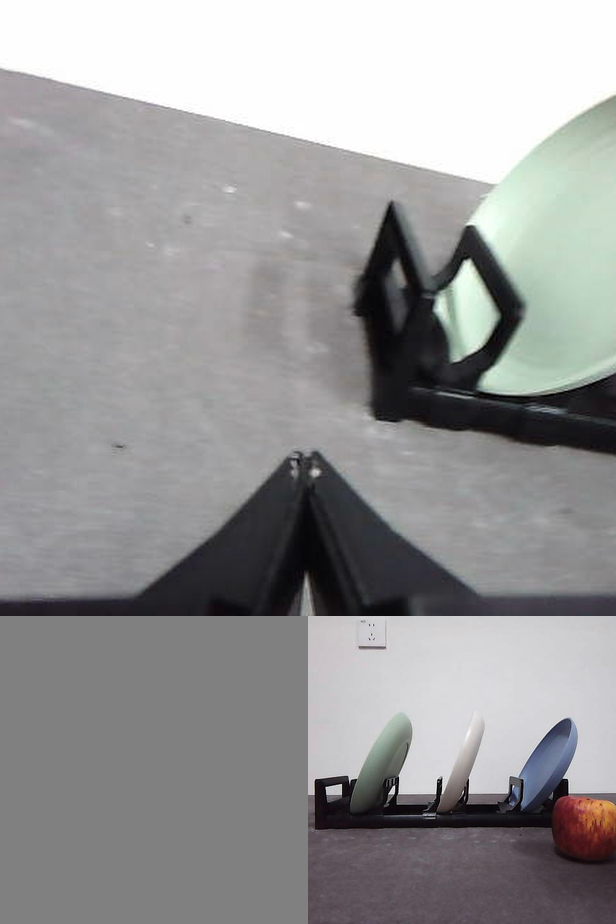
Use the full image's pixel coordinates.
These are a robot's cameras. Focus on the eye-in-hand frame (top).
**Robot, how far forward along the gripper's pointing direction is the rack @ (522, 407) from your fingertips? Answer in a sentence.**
Counting only the direction the gripper points, the rack @ (522, 407) is ahead of the jaw tips by 202 millimetres.

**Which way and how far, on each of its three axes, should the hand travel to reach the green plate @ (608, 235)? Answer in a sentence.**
Relative to the gripper's fingertips, the green plate @ (608, 235) is positioned 168 millimetres right, 1 millimetre up and 242 millimetres forward.

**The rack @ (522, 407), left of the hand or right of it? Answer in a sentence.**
Aligning the TCP with the rack @ (522, 407) requires a shift to the right.

